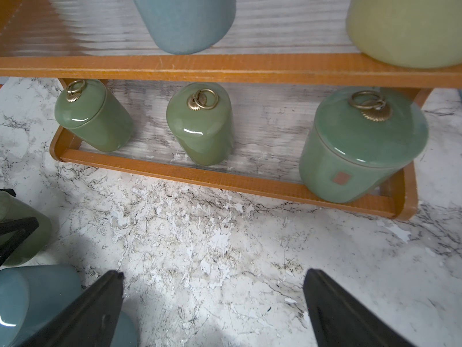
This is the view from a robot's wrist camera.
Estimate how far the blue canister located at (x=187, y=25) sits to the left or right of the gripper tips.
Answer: 1.6 centimeters left to line up with the blue canister located at (x=187, y=25).
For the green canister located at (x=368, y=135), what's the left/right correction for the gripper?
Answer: Best guess: 12.1 centimeters right.
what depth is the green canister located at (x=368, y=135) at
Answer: 14.9 centimeters, roughly.
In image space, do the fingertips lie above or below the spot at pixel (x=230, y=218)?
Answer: In the picture, the fingertips are below the spot at pixel (x=230, y=218).
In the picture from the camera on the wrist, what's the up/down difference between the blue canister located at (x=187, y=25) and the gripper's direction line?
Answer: Just 11.2 centimeters up.
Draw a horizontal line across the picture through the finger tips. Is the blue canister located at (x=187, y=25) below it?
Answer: No.
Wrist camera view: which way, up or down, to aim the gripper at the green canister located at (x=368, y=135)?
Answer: Shift up, then it points at the green canister located at (x=368, y=135).
